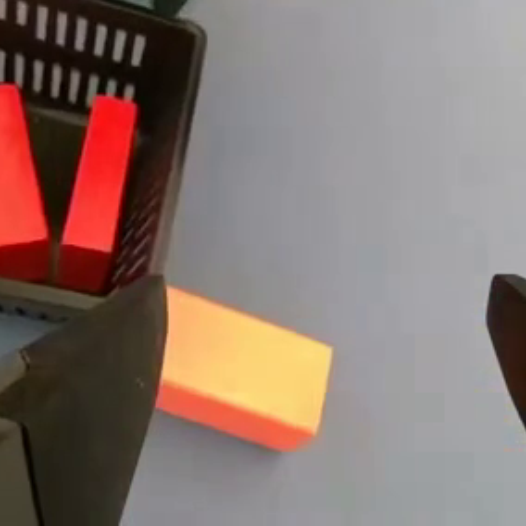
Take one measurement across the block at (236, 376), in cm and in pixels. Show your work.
Actual span ≈ 3.5 cm
Edge pixels: (219, 428), (257, 318)
Apparent span = √((257 - 219)² + (428 - 318)²) = 116 px
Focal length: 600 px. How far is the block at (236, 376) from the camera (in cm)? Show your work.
Distance = focal length · actual span / apparent span = 600 · 3.5 / 116 = 18.1 cm
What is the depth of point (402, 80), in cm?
31.3
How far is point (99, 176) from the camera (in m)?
0.185
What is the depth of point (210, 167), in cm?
24.5
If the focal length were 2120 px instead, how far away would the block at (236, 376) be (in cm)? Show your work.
Distance = focal length · actual span / apparent span = 2120 · 3.5 / 116 = 64.0 cm
